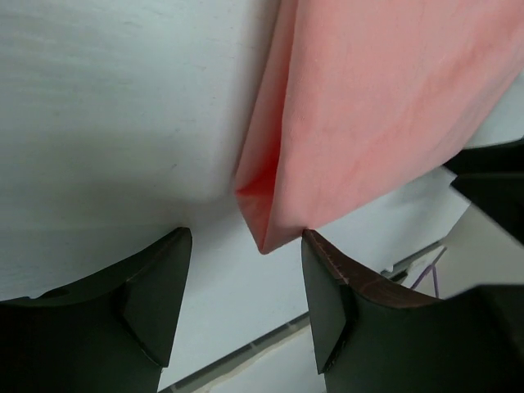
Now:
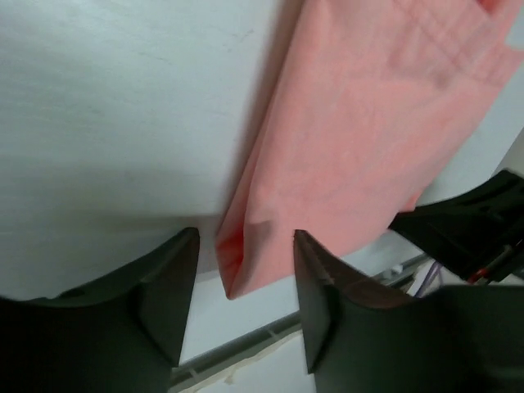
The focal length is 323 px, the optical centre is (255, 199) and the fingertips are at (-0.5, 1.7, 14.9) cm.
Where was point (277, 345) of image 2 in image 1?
[256, 357]
